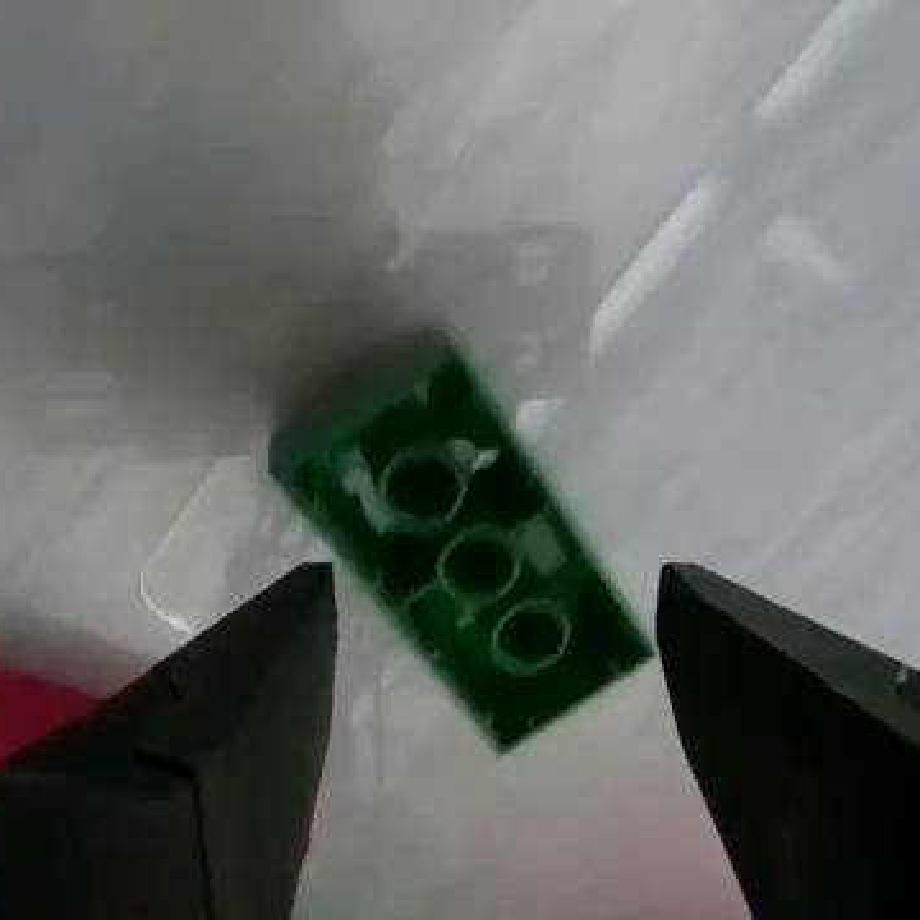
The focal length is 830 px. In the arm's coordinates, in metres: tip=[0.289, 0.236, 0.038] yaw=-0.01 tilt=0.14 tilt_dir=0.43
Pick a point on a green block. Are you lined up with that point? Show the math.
Green block: at (405, 471)
Where the gripper would land: (476, 559)
Error right in the picture ~ -0.010 m
Error up in the picture ~ 0.014 m
Picture right, in the arm's axes = (cos(yaw), sin(yaw)) = (cos(-0.01), sin(-0.01)) = (1.000, -0.010)
Picture up, in the arm's axes = (-sin(yaw), cos(yaw)) = (0.010, 1.000)
Move = error right * picture right + error up * picture up = -0.010 * (1.000, -0.010) + 0.014 * (0.010, 1.000) = (-0.010, 0.014) m
Target = tip + move = (0.289, 0.236) + (-0.010, 0.014) = (0.279, 0.250) m
Length of the move = sqrt((-0.010)**2 + 0.014**2) = 0.017 m
Lined up (within 0.02 m)? 0.017 < 0.02, so yes
